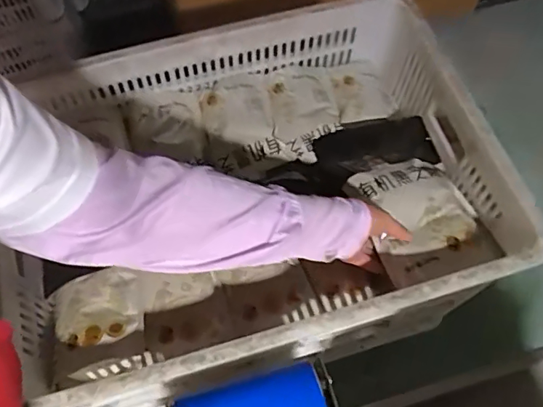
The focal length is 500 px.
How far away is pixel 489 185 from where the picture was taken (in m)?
0.623

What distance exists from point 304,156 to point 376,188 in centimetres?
11.5

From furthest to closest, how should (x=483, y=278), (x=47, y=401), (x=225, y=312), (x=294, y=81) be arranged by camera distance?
(x=294, y=81)
(x=225, y=312)
(x=483, y=278)
(x=47, y=401)

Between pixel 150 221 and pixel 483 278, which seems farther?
pixel 483 278

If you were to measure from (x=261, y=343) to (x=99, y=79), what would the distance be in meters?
0.424

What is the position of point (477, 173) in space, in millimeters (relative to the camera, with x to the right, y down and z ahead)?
(259, -38, 643)

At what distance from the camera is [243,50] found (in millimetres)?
719

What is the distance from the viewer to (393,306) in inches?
20.98

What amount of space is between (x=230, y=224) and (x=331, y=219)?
114 mm

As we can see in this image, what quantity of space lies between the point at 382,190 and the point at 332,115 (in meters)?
0.147

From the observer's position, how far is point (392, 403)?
58.0cm

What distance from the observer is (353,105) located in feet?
2.429

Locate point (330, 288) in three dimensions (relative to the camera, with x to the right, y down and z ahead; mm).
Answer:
(73, 106, 626)

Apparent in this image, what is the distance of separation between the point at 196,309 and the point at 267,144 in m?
0.241

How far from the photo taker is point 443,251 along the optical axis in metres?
0.598

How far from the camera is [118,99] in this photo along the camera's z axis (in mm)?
722

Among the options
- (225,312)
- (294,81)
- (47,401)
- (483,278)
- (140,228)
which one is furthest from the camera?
(294,81)

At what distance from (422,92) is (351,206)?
0.879 ft

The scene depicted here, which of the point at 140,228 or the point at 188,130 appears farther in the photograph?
the point at 188,130

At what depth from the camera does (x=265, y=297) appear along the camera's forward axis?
61.0 cm

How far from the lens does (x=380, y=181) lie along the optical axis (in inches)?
25.42

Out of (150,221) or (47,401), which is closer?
(150,221)

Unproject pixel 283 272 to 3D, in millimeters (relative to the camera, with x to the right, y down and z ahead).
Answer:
(14, 87, 631)
